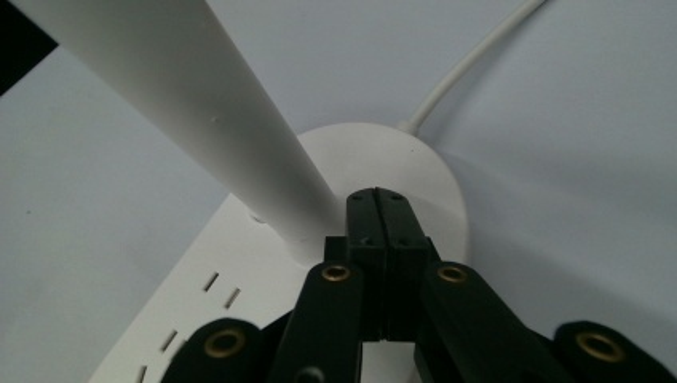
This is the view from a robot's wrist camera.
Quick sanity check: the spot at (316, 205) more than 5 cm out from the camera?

Yes

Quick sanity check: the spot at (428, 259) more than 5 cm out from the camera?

Yes

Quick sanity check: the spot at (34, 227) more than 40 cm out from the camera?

No

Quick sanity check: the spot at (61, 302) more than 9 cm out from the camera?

Yes

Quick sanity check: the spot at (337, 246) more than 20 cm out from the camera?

No

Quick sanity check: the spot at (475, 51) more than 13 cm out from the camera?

Yes

